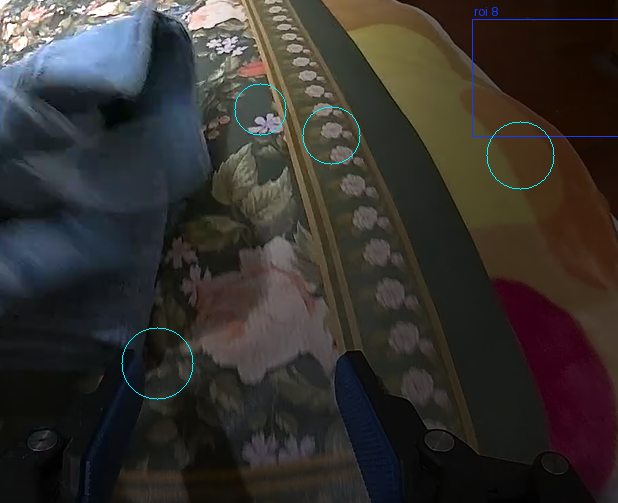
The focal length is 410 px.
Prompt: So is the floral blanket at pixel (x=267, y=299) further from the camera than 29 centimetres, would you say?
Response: no

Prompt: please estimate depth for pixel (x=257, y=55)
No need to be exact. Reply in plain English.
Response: 26 centimetres or so.

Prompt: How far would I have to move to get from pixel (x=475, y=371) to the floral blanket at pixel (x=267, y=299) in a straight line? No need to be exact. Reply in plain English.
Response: Roughly 8 centimetres.

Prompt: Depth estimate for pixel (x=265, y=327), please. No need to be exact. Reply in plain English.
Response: About 15 centimetres from the camera.

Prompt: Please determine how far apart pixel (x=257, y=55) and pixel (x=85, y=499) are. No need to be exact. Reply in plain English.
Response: Just about 27 centimetres.

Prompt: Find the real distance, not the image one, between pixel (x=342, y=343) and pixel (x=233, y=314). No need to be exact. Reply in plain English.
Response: Roughly 4 centimetres in a straight line.

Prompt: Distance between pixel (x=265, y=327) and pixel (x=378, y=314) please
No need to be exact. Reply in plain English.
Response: About 4 centimetres, straight-line.

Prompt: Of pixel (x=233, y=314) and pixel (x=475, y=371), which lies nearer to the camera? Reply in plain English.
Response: Closer: pixel (x=475, y=371)

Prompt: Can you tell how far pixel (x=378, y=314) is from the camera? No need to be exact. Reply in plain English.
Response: Its depth is about 15 centimetres.

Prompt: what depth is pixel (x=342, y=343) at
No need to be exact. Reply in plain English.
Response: Looks like 15 centimetres.

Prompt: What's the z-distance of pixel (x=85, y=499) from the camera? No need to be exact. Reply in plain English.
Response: 6 centimetres or so.

